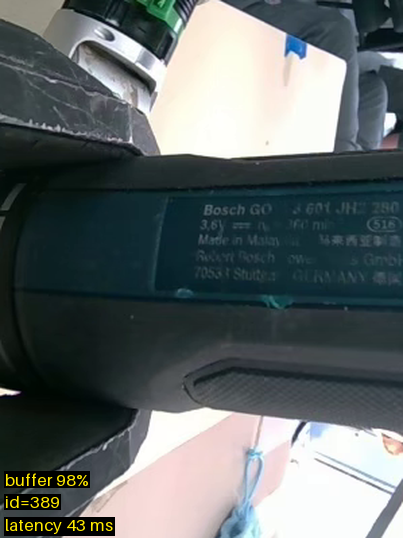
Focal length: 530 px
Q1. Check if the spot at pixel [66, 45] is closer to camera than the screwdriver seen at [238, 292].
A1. No.

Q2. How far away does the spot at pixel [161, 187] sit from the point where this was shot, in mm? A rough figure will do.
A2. 69

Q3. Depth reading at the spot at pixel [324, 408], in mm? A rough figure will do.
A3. 64

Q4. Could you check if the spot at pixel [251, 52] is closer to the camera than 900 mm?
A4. Yes.

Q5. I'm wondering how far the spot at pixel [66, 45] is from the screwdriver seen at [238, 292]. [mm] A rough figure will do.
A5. 189

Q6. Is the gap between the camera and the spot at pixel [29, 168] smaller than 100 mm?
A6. Yes.

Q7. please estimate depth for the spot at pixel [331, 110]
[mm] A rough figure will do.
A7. 589

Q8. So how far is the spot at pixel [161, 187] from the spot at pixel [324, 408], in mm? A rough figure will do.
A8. 34

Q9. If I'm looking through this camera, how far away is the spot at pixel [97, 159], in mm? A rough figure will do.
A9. 78

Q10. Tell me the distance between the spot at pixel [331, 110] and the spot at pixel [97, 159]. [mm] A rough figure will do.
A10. 560

